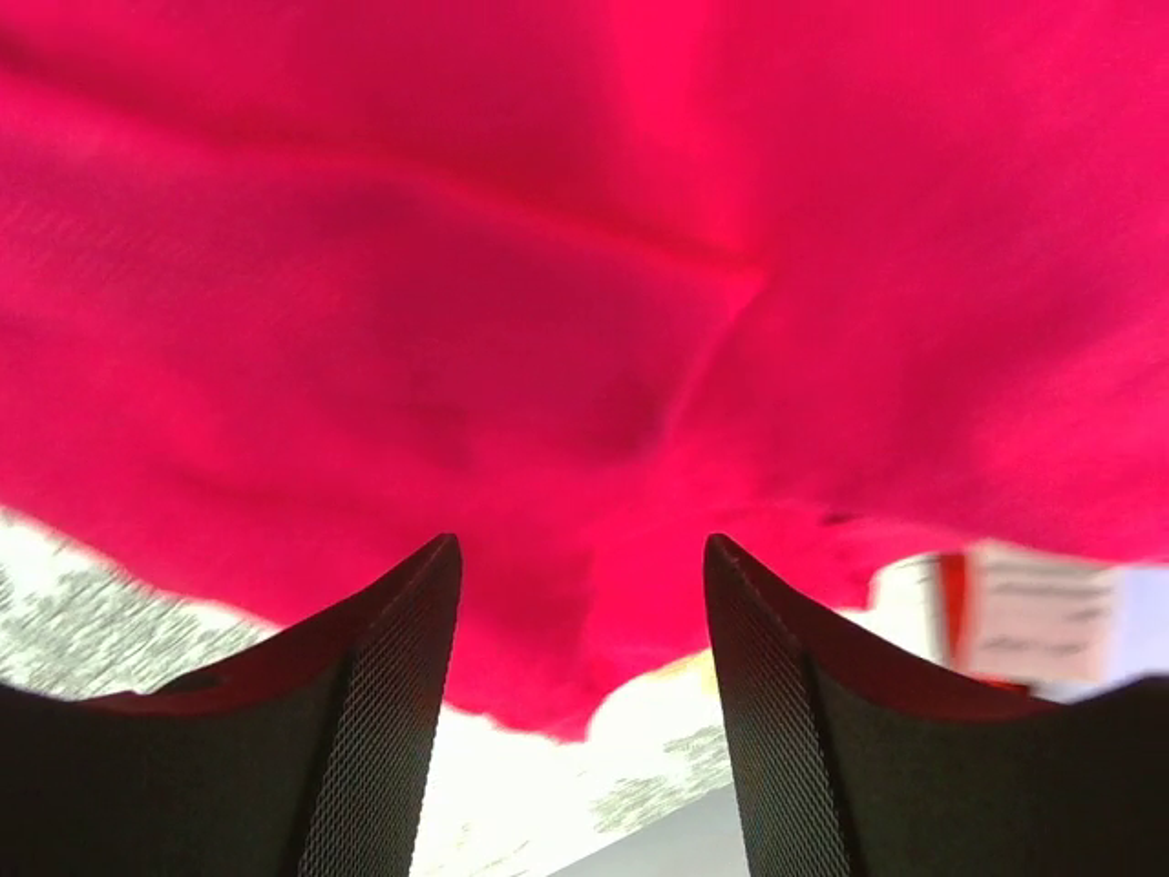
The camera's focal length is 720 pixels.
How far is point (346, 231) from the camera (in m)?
0.126
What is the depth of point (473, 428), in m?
0.154
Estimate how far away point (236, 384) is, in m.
0.138
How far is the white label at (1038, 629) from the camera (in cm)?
13.7
